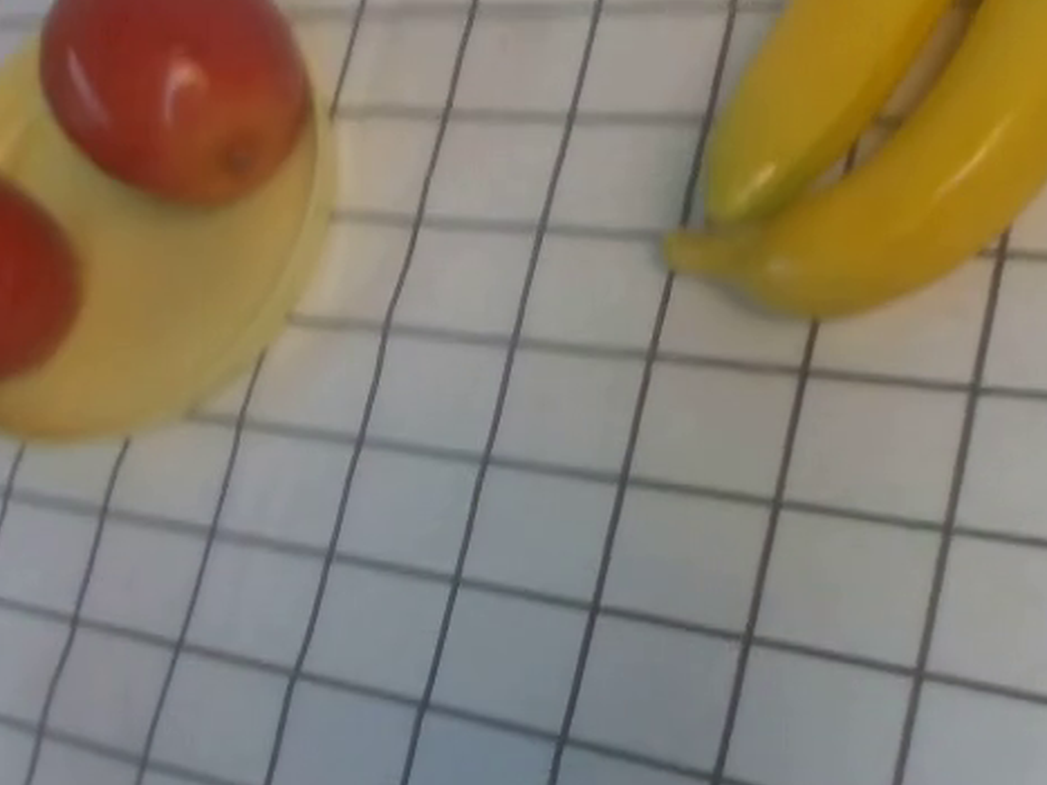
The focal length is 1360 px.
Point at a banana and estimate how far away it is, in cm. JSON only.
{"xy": [844, 39], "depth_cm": 37.5}
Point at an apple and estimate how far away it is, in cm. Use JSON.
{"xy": [178, 81], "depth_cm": 41.8}
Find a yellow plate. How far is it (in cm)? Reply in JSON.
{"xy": [191, 290], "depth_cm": 48.0}
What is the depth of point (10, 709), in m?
0.47
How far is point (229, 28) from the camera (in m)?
0.42
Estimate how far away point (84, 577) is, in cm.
46.9
